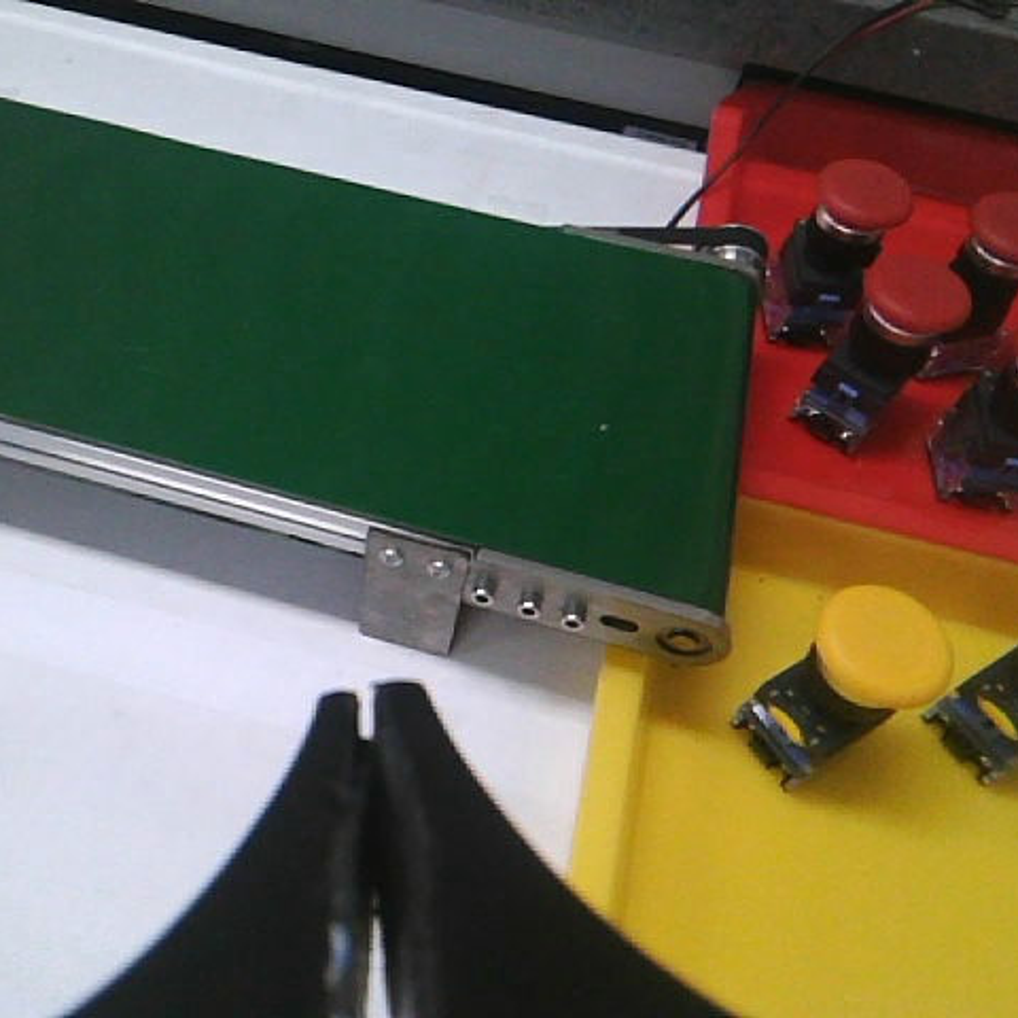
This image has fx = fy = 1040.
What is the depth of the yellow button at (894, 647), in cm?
28.4
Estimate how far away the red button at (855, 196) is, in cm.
38.9
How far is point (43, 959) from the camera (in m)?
0.31
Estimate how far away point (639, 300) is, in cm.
38.2
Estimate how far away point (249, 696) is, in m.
0.36
